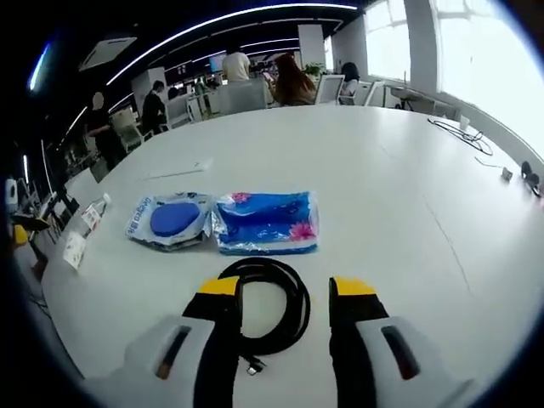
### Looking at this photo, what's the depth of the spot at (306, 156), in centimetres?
Depth: 40.4 centimetres.

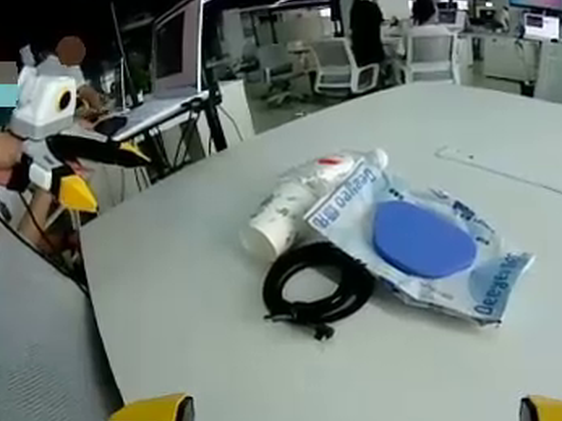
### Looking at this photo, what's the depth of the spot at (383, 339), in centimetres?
Depth: 25.9 centimetres.

